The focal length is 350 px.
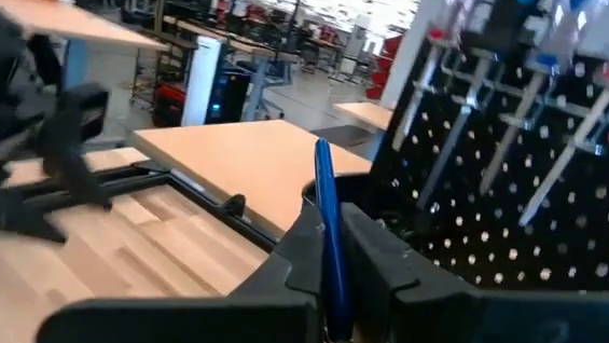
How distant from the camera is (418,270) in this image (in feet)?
0.225

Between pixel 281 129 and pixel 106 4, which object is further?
pixel 106 4

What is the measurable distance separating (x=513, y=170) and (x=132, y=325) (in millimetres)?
337

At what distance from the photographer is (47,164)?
0.832 feet

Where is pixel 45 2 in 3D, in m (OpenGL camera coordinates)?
(-1.672, 1.089, -2.159)

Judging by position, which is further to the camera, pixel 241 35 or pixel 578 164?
pixel 241 35

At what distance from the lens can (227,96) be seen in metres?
3.314

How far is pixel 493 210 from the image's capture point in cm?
32.1

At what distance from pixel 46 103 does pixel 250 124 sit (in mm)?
1117

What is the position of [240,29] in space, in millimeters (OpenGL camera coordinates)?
(-664, 1474, -3580)

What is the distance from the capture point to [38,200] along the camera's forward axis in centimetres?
55.3

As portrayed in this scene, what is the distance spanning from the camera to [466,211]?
33.8 centimetres

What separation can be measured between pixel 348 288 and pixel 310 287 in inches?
0.98

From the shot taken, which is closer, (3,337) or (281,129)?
(3,337)

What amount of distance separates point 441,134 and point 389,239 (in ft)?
0.967

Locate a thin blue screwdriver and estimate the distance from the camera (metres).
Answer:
(331, 208), 0.102 metres

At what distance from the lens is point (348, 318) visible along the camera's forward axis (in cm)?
8.2

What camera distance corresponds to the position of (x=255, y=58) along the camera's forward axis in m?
3.416
